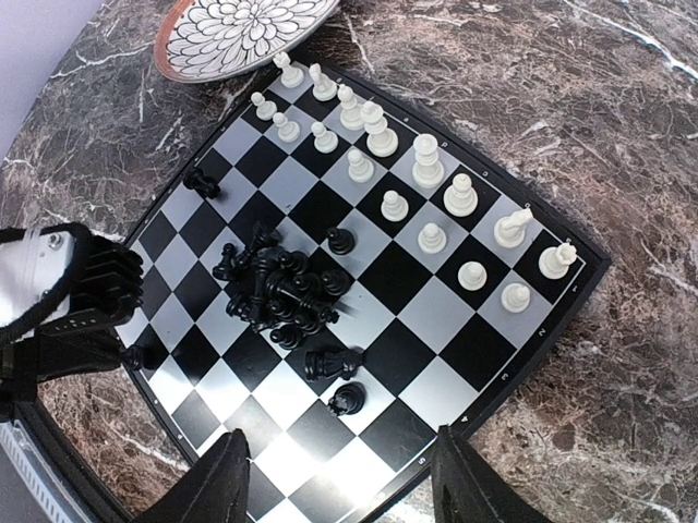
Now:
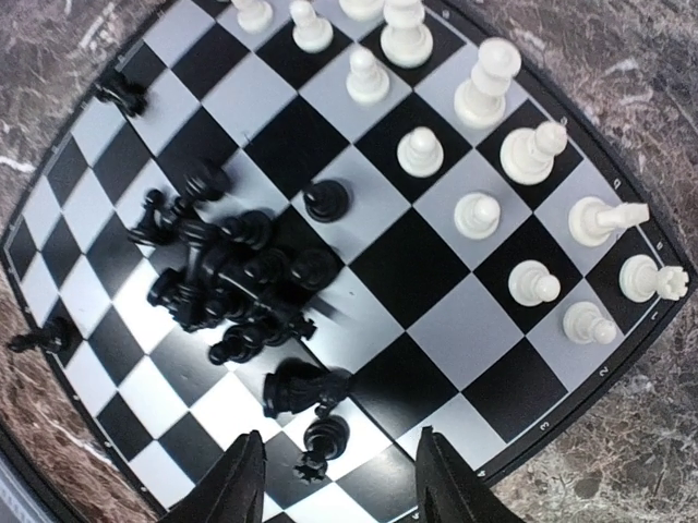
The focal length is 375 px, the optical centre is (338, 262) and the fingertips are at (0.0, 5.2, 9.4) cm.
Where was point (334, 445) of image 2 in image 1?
[355, 401]
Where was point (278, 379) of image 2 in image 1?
[315, 354]
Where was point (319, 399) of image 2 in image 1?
[343, 365]
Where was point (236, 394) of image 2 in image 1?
[285, 376]
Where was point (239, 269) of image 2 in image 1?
[290, 284]
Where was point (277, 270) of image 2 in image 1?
[313, 284]
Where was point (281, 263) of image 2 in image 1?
[316, 280]
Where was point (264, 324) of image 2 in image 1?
[306, 314]
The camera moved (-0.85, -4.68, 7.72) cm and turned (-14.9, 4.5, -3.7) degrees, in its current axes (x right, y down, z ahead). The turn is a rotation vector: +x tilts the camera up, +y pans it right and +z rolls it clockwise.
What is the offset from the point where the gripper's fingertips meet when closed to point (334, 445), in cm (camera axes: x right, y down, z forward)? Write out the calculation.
In image 1: (355, 401)
Lens distortion: large, but it mostly cancels out here
With the camera's turn undone = (355, 401) rotated by (14.9, -4.5, 3.7) degrees = (320, 298)
Disparity in y = 298 − 445 = -147 px
Pixels from centre = 298 − 262 = 36 px
Depth = (focal length × move down − pixels from centre × move ahead) / disparity = (375 × (-4.68) − 36 × 7.72) / (-147) = (-1755 − 277.92) / (-147) = -2032.92 / (-147) = 13.8 cm
Right of the camera ≈ -0.2 cm
Down from the camera ≈ 7.3 cm
From the fingertips = (right, down, depth) − fingertips = (-0.2, 7.3, 13.8) − (0.0, 5.2, 9.4) = (-0.2, 2.1, 4.4) cm
Between the fingers? no
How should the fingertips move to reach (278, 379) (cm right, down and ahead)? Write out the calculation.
In image 1: (315, 354)
Lens distortion: small
With the camera's turn undone = (315, 354) rotated by (14.9, -4.5, 3.7) degrees = (283, 252)
Disparity in y = 252 − 379 = -127 px
Pixels from centre = 252 − 262 = -10 px
Depth = (focal length × move down − pixels from centre × move ahead) / disparity = (375 × (-4.68) − (-10) × 7.72) / (-127) = (-1755 − (-77.2)) / (-127) = -1677.8 / (-127) = 13.2 cm
Right of the camera ≈ -2.2 cm
Down from the camera ≈ 4.3 cm
From the fingertips = (right, down, depth) − fingertips = (-2.2, 4.3, 13.2) − (0.0, 5.2, 9.4) = (-2.2, -0.9, 3.8) cm
Between the fingers? no
